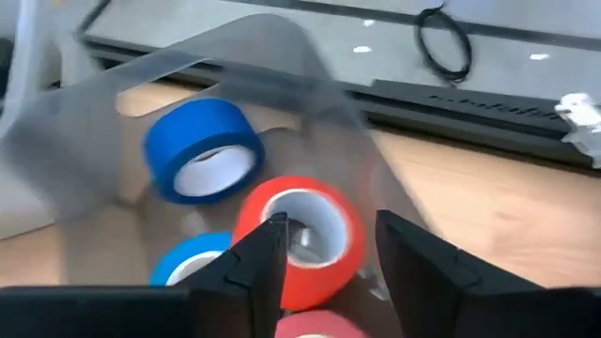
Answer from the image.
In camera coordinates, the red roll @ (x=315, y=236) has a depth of 15.3cm.
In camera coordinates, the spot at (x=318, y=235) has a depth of 15.2cm.
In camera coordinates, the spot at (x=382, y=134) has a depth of 20.3cm.
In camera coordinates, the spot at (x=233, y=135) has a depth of 15.0cm.
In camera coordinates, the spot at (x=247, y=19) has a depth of 14.3cm.
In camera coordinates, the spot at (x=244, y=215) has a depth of 14.2cm.
